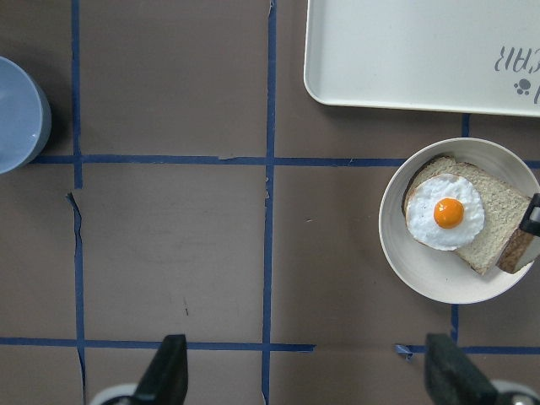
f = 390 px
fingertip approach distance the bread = 30.6 centimeters
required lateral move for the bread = right
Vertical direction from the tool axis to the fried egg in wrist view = up
